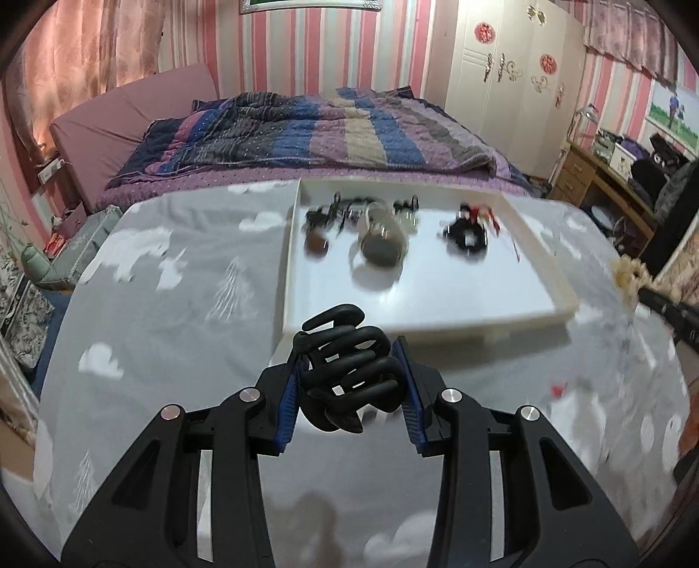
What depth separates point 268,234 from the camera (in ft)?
1.031

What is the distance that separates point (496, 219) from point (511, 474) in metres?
0.414

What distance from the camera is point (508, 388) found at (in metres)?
0.204

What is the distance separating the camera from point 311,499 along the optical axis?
0.463ft

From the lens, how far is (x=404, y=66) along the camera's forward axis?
206.4 cm

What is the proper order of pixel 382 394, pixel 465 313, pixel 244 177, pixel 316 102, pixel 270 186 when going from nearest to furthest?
pixel 382 394
pixel 465 313
pixel 270 186
pixel 244 177
pixel 316 102

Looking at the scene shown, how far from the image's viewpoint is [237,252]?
293 mm

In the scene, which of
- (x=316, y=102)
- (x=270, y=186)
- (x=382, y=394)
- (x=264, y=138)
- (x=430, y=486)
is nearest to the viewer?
(x=382, y=394)

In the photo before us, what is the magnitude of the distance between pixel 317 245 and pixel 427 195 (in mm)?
191

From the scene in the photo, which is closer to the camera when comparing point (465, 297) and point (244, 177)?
point (465, 297)

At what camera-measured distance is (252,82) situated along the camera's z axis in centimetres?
208.0

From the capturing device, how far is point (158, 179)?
94.1 centimetres

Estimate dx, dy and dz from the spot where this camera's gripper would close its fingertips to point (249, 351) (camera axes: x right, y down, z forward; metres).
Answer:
(-0.086, 0.028, 0.085)

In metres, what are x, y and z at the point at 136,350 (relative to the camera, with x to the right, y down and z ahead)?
(-0.208, 0.070, 0.196)

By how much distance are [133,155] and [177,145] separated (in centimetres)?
29.5

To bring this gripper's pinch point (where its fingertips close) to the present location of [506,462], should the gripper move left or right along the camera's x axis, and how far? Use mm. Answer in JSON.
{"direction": "right", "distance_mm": 47}

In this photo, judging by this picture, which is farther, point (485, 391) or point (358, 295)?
point (358, 295)

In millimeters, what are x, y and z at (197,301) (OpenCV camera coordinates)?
(-155, 23, 244)

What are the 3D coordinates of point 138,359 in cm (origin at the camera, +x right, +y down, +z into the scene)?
(-20.1, 7.7, 19.1)

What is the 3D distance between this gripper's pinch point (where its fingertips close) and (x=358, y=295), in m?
0.137

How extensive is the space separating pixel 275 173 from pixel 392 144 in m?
0.533

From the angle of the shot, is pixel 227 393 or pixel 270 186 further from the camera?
pixel 270 186

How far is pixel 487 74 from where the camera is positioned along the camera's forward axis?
161.2 cm

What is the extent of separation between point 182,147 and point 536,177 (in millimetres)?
3290

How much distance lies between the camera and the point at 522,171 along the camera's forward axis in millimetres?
2332

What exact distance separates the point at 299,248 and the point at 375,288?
0.326ft

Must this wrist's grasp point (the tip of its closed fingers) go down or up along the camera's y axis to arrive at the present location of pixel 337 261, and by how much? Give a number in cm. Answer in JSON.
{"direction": "up", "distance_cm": 5.4}
